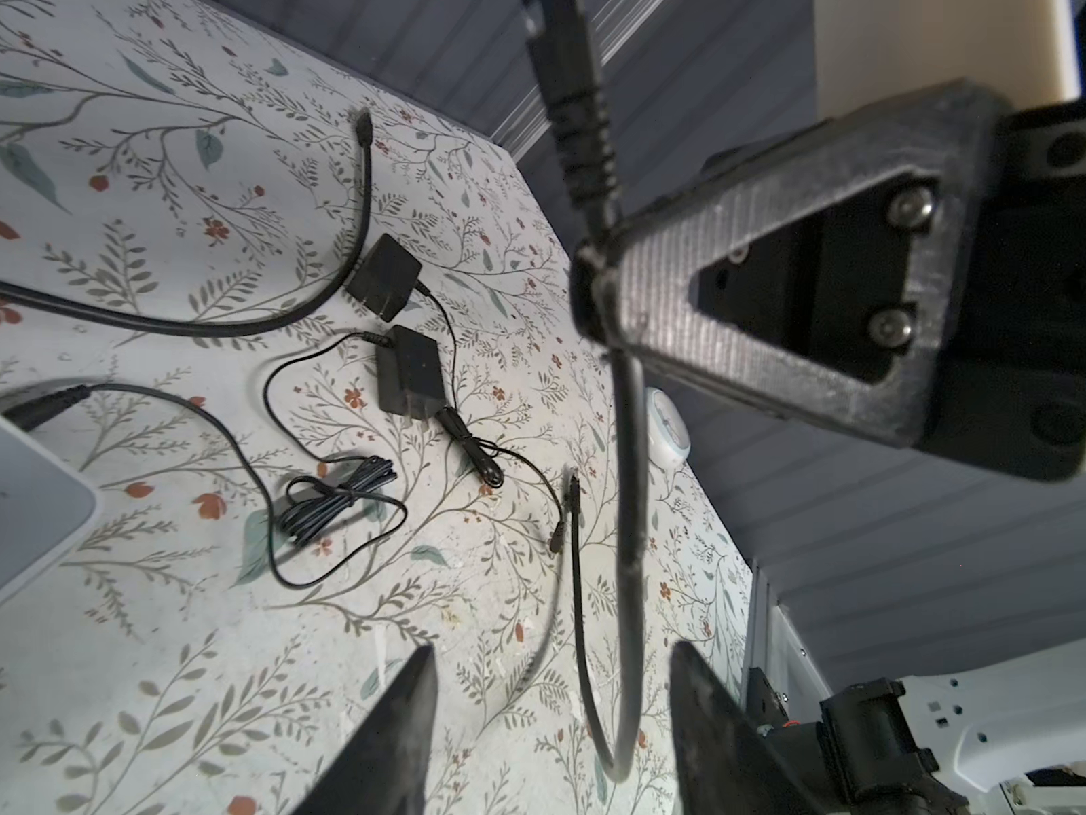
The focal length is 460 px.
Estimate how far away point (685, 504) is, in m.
0.601
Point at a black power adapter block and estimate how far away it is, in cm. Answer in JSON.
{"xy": [383, 281], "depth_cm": 30.8}
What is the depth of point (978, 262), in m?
0.099
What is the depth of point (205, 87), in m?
0.297
